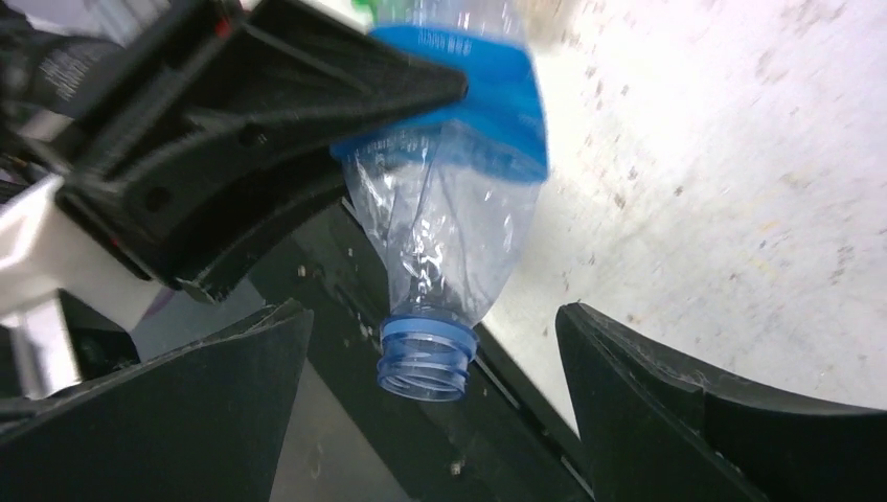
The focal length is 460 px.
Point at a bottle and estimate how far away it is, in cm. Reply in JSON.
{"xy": [448, 172], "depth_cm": 16.5}
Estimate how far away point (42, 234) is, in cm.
12.4
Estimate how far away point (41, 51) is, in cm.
15.1
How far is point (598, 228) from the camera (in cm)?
37.8
